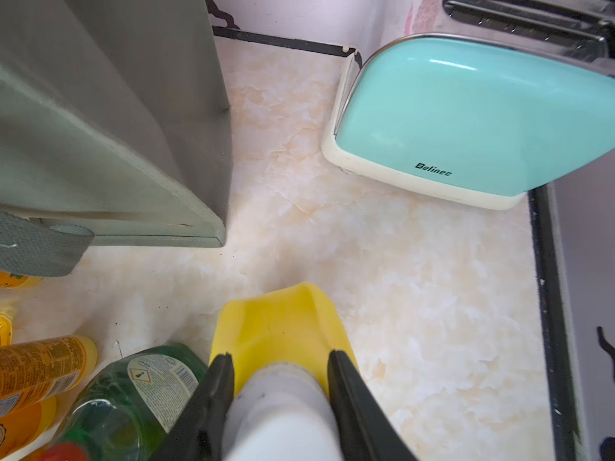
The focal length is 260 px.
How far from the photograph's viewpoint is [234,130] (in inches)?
15.17

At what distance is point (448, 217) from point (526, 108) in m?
0.17

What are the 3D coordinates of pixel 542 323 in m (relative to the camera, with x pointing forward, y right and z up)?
(0.376, 0.305, -0.113)

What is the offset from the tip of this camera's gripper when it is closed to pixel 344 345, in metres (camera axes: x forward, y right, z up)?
(0.029, 0.026, -0.003)

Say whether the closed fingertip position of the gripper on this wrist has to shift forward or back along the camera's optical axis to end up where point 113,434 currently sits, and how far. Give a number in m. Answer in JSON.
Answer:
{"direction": "forward", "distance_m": 0.058}

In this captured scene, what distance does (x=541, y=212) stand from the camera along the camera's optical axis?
44.9cm

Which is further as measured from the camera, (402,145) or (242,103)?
(242,103)

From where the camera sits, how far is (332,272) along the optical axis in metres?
0.35

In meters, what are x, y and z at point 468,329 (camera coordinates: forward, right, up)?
(0.357, 0.203, -0.117)

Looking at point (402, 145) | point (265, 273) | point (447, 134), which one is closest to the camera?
point (447, 134)

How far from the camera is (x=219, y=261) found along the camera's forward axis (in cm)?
33.7

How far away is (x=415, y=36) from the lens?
0.22 m

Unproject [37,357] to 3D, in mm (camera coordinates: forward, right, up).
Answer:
(208, -239, -105)

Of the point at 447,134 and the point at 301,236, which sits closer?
the point at 447,134

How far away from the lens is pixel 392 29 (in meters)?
0.24

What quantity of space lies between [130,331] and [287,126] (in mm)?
340

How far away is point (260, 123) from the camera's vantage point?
1.290 feet

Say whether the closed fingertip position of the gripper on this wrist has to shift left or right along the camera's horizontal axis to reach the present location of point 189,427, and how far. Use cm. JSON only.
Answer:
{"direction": "left", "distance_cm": 2.0}

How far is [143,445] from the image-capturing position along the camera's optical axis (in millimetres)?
164

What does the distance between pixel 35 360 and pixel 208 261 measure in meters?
0.18

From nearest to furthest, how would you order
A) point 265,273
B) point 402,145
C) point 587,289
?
1. point 402,145
2. point 265,273
3. point 587,289

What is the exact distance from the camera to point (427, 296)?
36.1cm

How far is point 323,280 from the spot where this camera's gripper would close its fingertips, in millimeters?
254

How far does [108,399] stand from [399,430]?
306 millimetres

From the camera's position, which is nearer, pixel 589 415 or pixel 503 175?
pixel 503 175

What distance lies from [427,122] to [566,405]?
38.6cm

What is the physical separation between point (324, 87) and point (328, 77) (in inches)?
0.83
